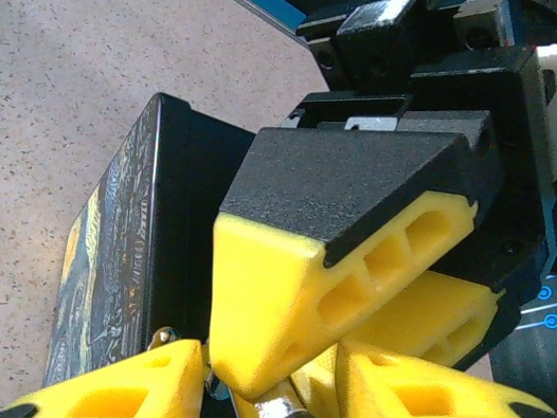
Question: Estimate how far from the lens the padlock at (277, 413) is. A rough figure will do.
Answer: Roughly 85 mm.

Question: Distance of the spot at pixel (522, 189) from the lens? A rough figure will do.
Answer: It's about 105 mm away.

Question: Depth estimate for the spot at pixel (538, 86), please. A rough figure will do.
Answer: It's about 90 mm away.

